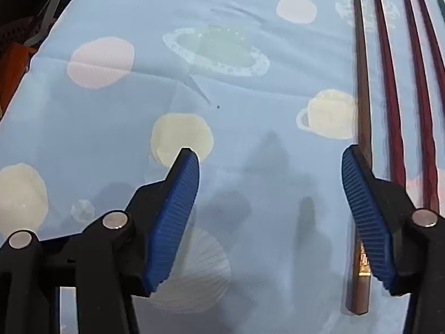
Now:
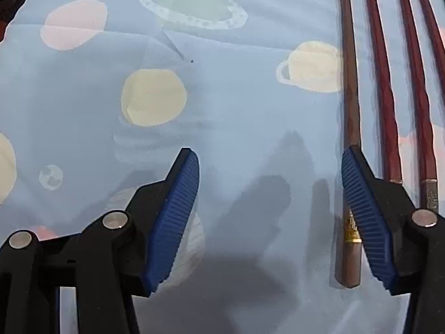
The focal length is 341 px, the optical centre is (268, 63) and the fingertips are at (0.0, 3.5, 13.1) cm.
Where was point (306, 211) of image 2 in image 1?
[318, 247]
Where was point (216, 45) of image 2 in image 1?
[240, 91]
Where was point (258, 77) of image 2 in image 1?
[280, 123]
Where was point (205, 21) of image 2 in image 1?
[230, 68]
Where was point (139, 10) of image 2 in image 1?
[165, 53]
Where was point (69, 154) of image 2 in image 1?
[99, 190]
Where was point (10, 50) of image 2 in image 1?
[36, 83]
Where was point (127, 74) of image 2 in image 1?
[156, 116]
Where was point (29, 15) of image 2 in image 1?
[54, 50]
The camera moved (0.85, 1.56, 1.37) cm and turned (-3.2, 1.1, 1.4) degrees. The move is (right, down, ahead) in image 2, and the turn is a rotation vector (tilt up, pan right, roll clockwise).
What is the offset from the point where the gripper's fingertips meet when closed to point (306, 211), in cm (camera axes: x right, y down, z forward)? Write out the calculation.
Match in image 1: (318, 247)
Lens distortion: too large to triangulate
Depth ≈ 13.8 cm
Right of the camera ≈ 1.6 cm
Down from the camera ≈ 6.4 cm
From the fingertips = (right, down, depth) − fingertips = (1.6, 6.4, 13.8) − (0.0, 3.5, 13.1) = (1.6, 2.9, 0.7) cm
Would closing now pinch that exact spot? no
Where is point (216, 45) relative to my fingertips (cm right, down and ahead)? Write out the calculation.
Match in image 1: (240, 91)
Lens distortion: small
With the camera's turn undone = (240, 91) rotated by (3.2, -1.1, -1.4) degrees = (234, 73)
Disparity in y = 73 − 45 = 28 px
Pixels from centre = 73 − 63 = 10 px
Depth = (focal length × move down − pixels from centre × move ahead) ÷ disparity = (341 × 1.56 − 10 × 1.37) ÷ 28 = (531.96 − 13.7) ÷ 28 = 518.26 ÷ 28 = 18.5 cm
Right of the camera = (x − centre x) × depth ÷ focal length = (216 − 268) × 18.5 ÷ 341 = -2.8 cm
Down from the camera = (y − centre y) × depth ÷ focal length = (45 − 63) × 18.5 ÷ 341 = -1.0 cm
From the fingertips = (right, down, depth) − fingertips = (-2.8, -1.0, 18.5) − (0.0, 3.5, 13.1) = (-2.8, -4.5, 5.4) cm
Would closing now pinch that exact spot? no
